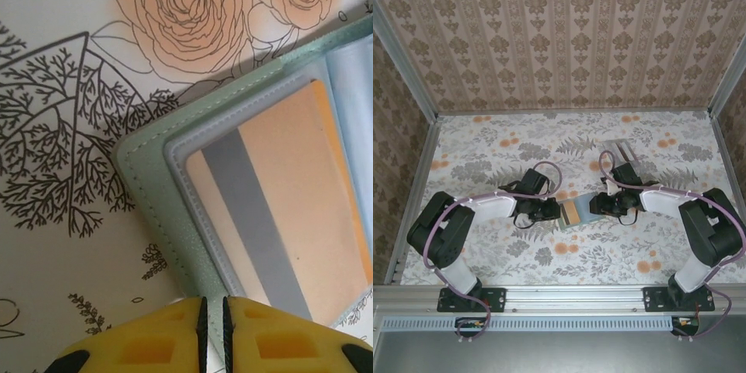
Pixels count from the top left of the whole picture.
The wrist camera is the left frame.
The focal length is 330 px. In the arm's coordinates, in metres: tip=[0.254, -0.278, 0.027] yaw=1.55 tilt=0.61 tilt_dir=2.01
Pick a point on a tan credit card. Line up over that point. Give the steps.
Tan credit card: pixel (291, 206)
Where the gripper would land: (204, 301)
Error right in the image ~ 0.032 m
Error up in the image ~ 0.026 m
Image right, in the arm's axes = (cos(yaw), sin(yaw)) = (cos(1.55), sin(1.55)) = (0.021, 1.000)
Image up, in the arm's axes = (-sin(yaw), cos(yaw)) = (-1.000, 0.021)
Move = error right * image right + error up * image up = 0.032 * (0.021, 1.000) + 0.026 * (-1.000, 0.021) = (-0.025, 0.033) m
Target = tip + move = (0.254, -0.278) + (-0.025, 0.033) = (0.229, -0.245) m
Distance to move = sqrt((-0.025)**2 + 0.033**2) = 0.041 m
Lined up before the move (within 0.02 m)? 0.041 >= 0.02, so no
